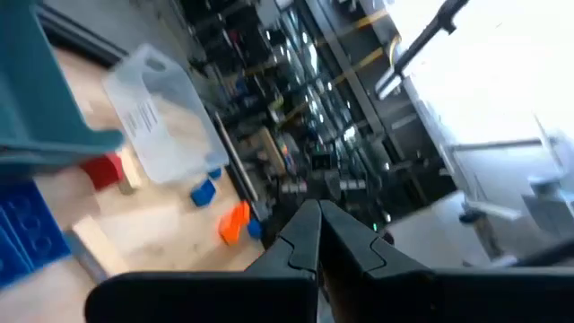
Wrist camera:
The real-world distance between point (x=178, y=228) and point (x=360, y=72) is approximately 301 centimeters.
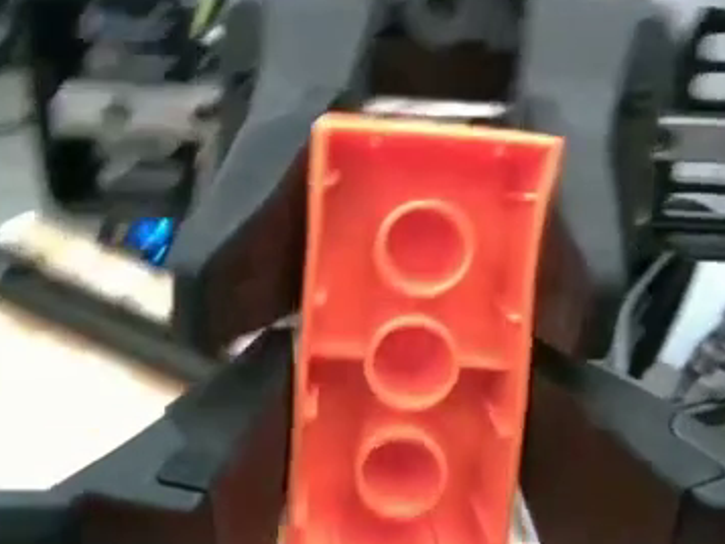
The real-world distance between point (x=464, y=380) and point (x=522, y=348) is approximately 1 centimeter.
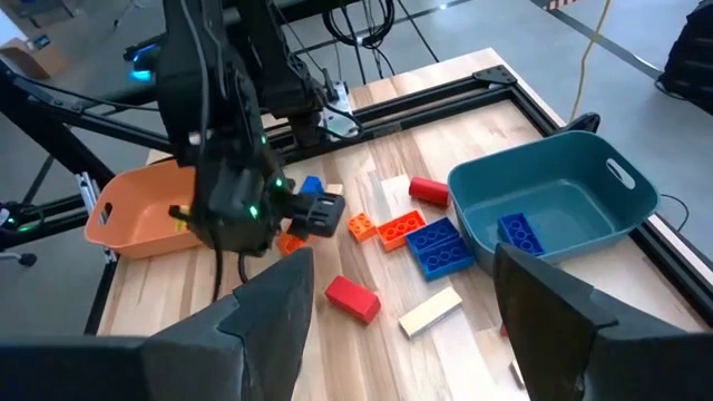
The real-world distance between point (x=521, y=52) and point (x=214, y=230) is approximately 249 centimeters.
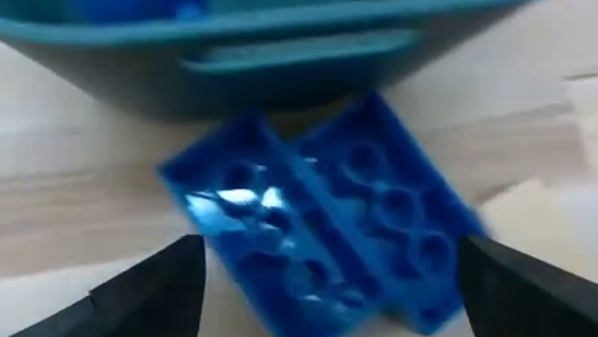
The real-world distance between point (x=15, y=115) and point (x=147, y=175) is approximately 5 centimeters.
